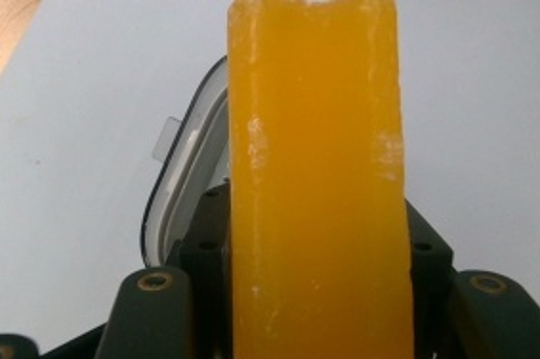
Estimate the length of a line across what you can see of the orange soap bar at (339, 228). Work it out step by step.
Physical size ≈ 3.3 cm
Edges: (231, 230), (407, 227)
Apparent size = √((407 − 231)² + (230 − 227)²) = 176 px
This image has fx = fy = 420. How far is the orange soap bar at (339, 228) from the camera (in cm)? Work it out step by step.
Depth = focal length × physical size / apparent size = 420 × 3.3 / 176 = 7.9 cm
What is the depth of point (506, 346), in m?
0.060
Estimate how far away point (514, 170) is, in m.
0.227
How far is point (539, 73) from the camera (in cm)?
23.5
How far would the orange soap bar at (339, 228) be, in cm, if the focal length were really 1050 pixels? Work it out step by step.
Depth = focal length × physical size / apparent size = 1050 × 3.3 / 176 = 19.7 cm
